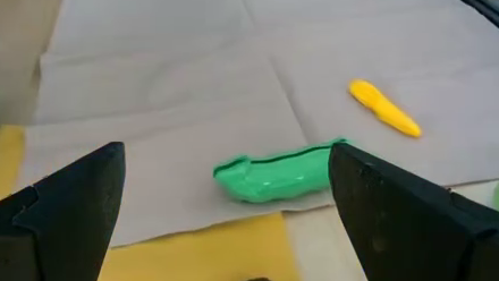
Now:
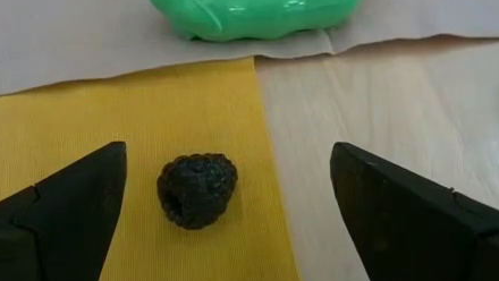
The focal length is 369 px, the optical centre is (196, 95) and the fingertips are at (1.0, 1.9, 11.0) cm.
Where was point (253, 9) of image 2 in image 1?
[278, 183]
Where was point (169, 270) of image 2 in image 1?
out of view
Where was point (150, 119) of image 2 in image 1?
[221, 256]
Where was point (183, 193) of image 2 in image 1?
out of view
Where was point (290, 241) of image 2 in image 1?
out of view
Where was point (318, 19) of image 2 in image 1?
[319, 184]
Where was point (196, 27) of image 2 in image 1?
[244, 196]
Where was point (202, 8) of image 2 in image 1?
[247, 186]
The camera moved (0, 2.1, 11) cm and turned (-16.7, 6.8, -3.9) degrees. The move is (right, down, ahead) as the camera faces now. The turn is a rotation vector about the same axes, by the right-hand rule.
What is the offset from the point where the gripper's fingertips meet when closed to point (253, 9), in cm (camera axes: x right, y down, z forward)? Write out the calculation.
In image 1: (278, 183)
Lens distortion: small
Without the rotation = (278, 183) rotated by (16.7, -6.8, 3.9) degrees = (229, 77)
Shift in y = 77 - 9 = 68 px
Pixels from centre = 77 - 95 = -18 px
Depth = (focal length × move down - pixels from centre × move ahead) / shift = (369 × 2.1 - (-18) × 11) / 68 = (774.9 - (-198)) / 68 = 972.9 / 68 = 14.3 cm
Right of the camera = (x - centre x) × depth / focal length = (253 - 196) × 14.3 / 369 = 2.2 cm
Down from the camera = (y - centre y) × depth / focal length = (9 - 95) × 14.3 / 369 = -3.3 cm
Offset = (right, down, depth) - fingertips = (2.2, -3.3, 14.3) - (1.0, 1.9, 11.0) = (1.2, -5.2, 3.3) cm
Is that point where the fingertips would close? no
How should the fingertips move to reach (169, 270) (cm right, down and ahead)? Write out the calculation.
In image 1: out of view, so can't triangulate
Depth by eye ≈ 11.4 cm
Right of the camera = (x - centre x) × depth / focal length = (169 - 196) × 11.4 / 369 = -0.8 cm
Down from the camera = (y - centre y) × depth / focal length = (270 - 95) × 11.4 / 369 = 5.4 cm
Offset = (right, down, depth) - fingertips = (-0.8, 5.4, 11.4) - (1.0, 1.9, 11.0) = (-1.8, 3.5, 0.4) cm
Is that point where the fingertips would close? no
